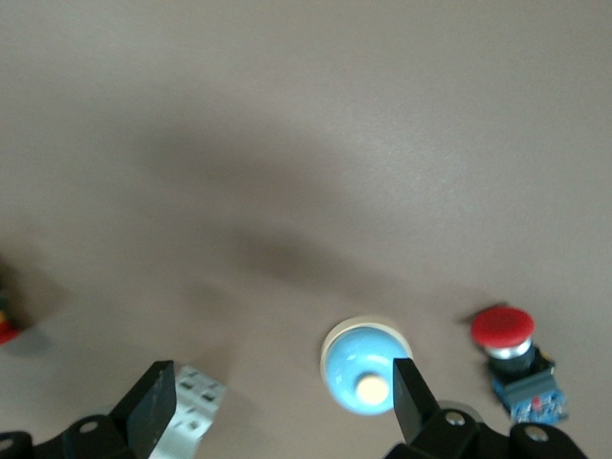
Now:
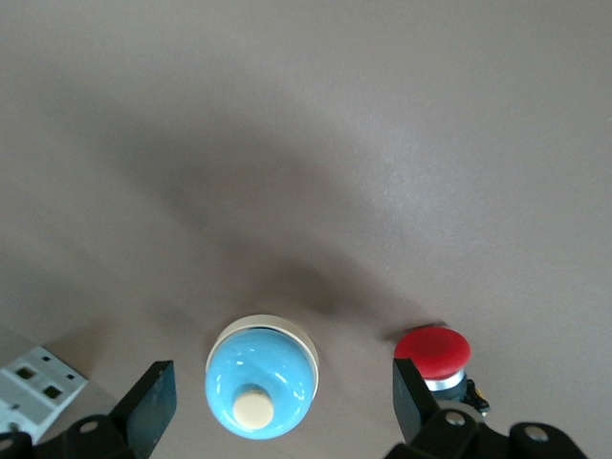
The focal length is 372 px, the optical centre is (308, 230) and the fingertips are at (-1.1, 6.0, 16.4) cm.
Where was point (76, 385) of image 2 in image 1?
[220, 391]
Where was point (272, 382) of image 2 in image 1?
[380, 367]
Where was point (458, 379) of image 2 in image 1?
[527, 346]
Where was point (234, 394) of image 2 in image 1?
[355, 381]
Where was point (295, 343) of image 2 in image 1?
[388, 335]
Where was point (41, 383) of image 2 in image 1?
[200, 391]
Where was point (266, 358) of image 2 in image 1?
[371, 349]
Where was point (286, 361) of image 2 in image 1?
[386, 350]
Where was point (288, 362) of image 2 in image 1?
[388, 351]
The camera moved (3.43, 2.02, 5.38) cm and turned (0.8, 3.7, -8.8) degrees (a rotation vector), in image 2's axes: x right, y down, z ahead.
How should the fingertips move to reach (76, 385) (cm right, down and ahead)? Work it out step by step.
Match in image 1: (220, 391)
Lens distortion: small
With the camera's turn undone = (220, 391) rotated by (-0.8, -3.7, 8.8) degrees = (169, 383)
Parallax in x = 169 − 76 = 93 px
Pixels from centre = 169 − 308 = -139 px
Depth = (focal length × move right − pixels from centre × move ahead) / parallax = (372 × 3.43 − (-139) × 5.38) / 93 = (1275.96 − (-747.82)) / 93 = 2023.78 / 93 = 21.8 cm
Right of the camera ≈ -13.8 cm
Down from the camera ≈ 9.2 cm
From the fingertips = (right, down, depth) − fingertips = (-13.8, 9.2, 21.8) − (-1.1, 6.0, 16.4) = (-12.7, 3.2, 5.4) cm
If I closed now, would that point be between the fingertips? no
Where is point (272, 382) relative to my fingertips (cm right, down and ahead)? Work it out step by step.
Match in image 1: (380, 367)
Lens distortion: small
With the camera's turn undone = (380, 367) rotated by (-0.8, -3.7, 8.8) degrees = (334, 379)
Parallax in x = 334 − 272 = 62 px
Pixels from centre = 334 − 308 = 26 px
Depth = (focal length × move right − pixels from centre × move ahead) / parallax = (372 × 3.43 − 26 × 5.38) / 62 = (1275.96 − 139.88) / 62 = 1136.08 / 62 = 18.3 cm
Right of the camera = (x − centre x) × depth / focal length = (272 − 308) × 18.3 / 372 = -1.8 cm
Down from the camera = (y − centre y) × depth / focal length = (382 − 230) × 18.3 / 372 = 7.5 cm
From the fingertips = (right, down, depth) − fingertips = (-1.8, 7.5, 18.3) − (-1.1, 6.0, 16.4) = (-0.7, 1.5, 1.9) cm
If I closed now, would that point be between the fingertips? no
